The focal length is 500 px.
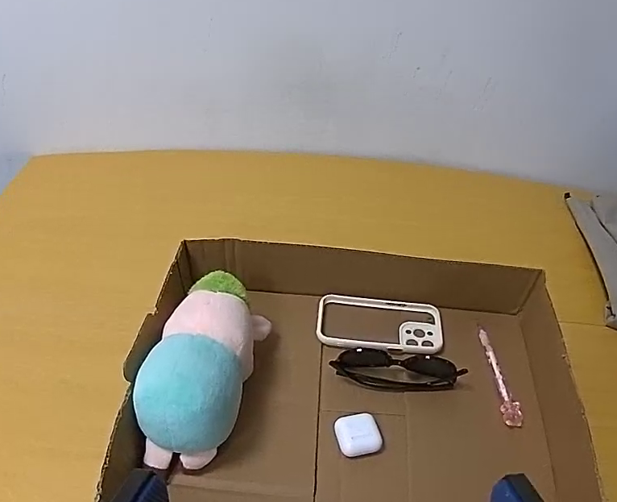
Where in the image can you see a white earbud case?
(357, 433)

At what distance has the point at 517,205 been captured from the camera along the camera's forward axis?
860 mm

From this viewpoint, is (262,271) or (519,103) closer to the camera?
(262,271)

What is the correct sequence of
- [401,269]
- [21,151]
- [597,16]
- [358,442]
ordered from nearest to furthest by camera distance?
[358,442]
[401,269]
[597,16]
[21,151]

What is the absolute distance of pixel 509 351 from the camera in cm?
58.0

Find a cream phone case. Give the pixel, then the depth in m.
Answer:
(378, 325), 0.595 m

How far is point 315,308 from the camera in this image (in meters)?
0.612

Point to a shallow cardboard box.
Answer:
[567,396]

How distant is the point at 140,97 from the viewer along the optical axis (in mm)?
845

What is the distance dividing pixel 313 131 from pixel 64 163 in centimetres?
48.5

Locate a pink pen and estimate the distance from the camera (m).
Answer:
(498,379), 0.537 m

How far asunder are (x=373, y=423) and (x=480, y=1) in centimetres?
68.8

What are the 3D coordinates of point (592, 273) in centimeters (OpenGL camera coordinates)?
(47.0, -2.1, -72.8)

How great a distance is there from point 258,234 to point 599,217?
61.8 cm

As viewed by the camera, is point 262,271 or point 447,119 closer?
point 262,271

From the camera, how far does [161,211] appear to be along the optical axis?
30.10 inches

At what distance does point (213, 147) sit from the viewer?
92.0cm

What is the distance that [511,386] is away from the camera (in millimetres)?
537

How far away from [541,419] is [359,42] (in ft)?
2.108

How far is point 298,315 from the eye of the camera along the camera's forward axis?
600mm

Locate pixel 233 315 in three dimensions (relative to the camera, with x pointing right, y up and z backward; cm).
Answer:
(-7.3, -6.1, -47.2)
